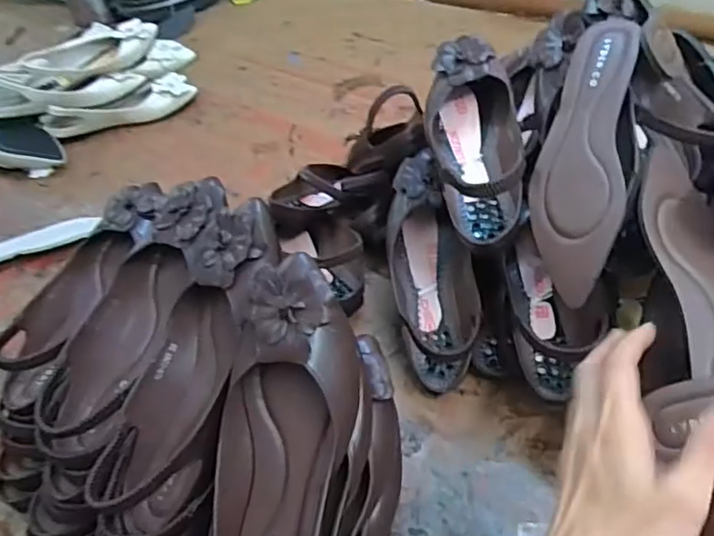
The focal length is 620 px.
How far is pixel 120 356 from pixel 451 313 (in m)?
0.325

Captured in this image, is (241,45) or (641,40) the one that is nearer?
(641,40)

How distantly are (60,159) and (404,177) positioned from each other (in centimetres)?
77.4

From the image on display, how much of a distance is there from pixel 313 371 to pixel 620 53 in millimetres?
371

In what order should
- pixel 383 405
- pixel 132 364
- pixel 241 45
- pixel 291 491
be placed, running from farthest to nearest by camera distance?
1. pixel 241 45
2. pixel 132 364
3. pixel 383 405
4. pixel 291 491

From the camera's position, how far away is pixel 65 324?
0.635 meters

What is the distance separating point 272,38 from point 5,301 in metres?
0.895

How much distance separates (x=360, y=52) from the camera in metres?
1.338

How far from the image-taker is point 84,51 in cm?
127.3

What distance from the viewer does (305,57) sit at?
139.7 centimetres

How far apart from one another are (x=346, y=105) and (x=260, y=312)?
0.841 metres

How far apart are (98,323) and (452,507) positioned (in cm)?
34.5

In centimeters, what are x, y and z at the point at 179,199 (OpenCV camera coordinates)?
(-15.5, -6.1, 54.6)

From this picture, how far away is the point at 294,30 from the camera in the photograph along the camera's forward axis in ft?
4.895

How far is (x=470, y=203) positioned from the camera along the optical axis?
0.582 metres

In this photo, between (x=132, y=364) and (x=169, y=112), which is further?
(x=169, y=112)

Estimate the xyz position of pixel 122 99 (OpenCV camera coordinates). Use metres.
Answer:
(-0.451, -0.324, 1.193)

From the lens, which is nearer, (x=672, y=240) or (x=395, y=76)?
(x=672, y=240)

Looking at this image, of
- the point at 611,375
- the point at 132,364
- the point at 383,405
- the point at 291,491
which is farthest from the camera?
the point at 132,364

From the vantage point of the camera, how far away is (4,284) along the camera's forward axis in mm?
891

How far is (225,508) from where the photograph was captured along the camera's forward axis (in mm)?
436

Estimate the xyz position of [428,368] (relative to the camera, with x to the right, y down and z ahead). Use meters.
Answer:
(0.073, 0.101, 0.630)

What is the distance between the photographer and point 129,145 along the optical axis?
1151 millimetres
